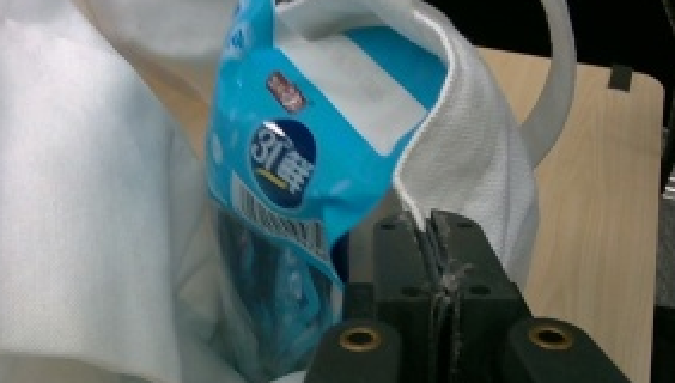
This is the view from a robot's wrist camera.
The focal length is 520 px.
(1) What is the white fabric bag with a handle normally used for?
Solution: Carrying things
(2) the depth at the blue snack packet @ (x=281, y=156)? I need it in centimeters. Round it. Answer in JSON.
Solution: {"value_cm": 18}
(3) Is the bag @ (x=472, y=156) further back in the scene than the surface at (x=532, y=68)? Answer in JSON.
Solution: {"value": false}
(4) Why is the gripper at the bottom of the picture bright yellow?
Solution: The gripper isn't bright yellow; it's black.
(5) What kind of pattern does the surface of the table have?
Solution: It has a light wood-grain pattern.
